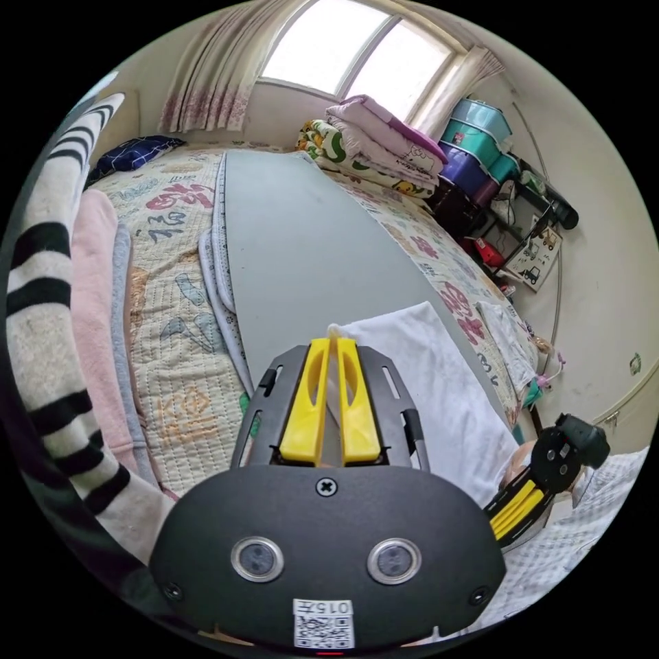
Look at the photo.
I'd like the distance from the camera to pixel <329, 228>. (in centimeters) Reply in plain English.
68.9cm or so.
Give me the difference in range between pixel <487, 315> and pixel <453, 438>, the first being farther. (in centimeters) Reply in plain English.
My estimate is 55.2cm.
Let me know the depth of pixel <490, 352>. (in centimeters) Reply in plain English.
76.6cm.
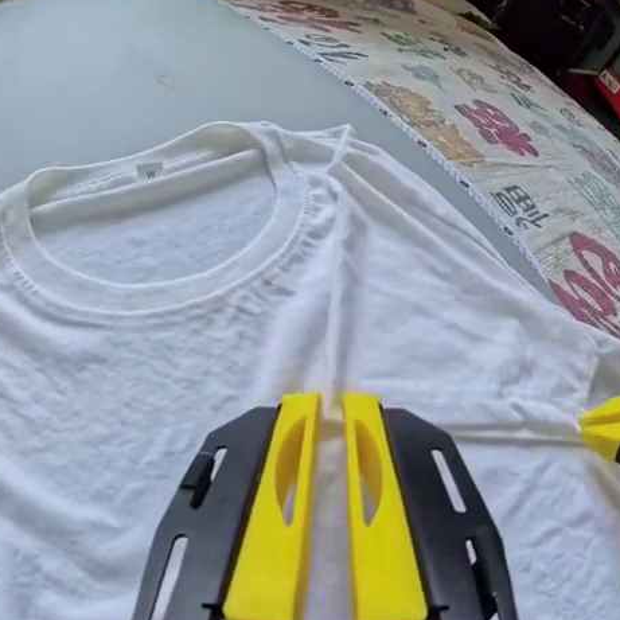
I'd like the distance from the camera to pixel <24, 480>. (in centimeters) Reply in plain English.
22.7cm or so.
Give me the difference in range between pixel <101, 275> and pixel <4, 468>, the first being farther. (in centimeters) Reply in plain English.
My estimate is 11.4cm.
Let me know the depth of pixel <541, 125>. (in centimeters) Reply in plain English.
96.9cm.
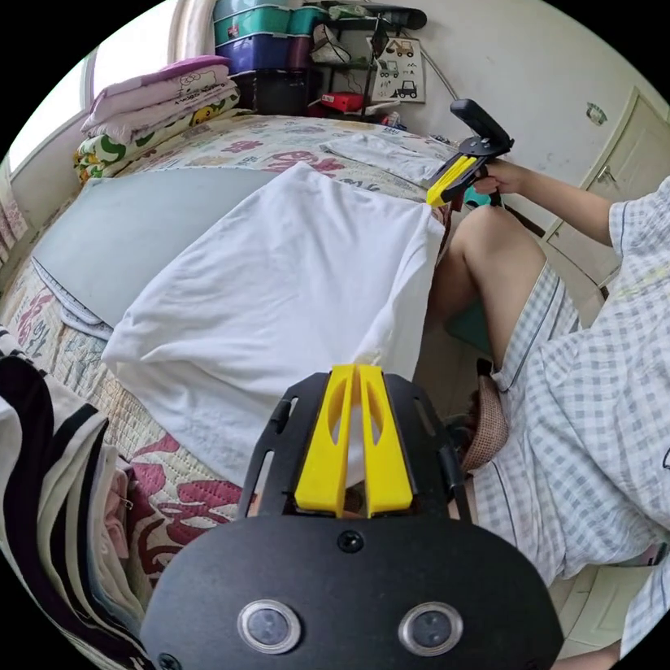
I'd like the distance from the camera to pixel <329, 250>. (in centimeters) Reply in plain English.
49.4cm or so.
Give me the difference in range between pixel <400, 158> and pixel <189, 341>, the first being farther. (in centimeters) Reply in plain English.
My estimate is 64.9cm.
Let me know the depth of pixel <502, 329>. (in centimeters) Reply in plain English.
59.0cm.
